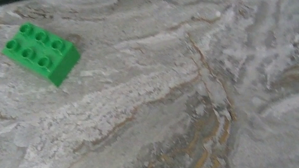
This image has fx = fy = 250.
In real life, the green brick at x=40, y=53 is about 5.1 cm long.
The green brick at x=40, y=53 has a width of 3.1 cm.
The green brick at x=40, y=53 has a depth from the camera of 18.4 cm.
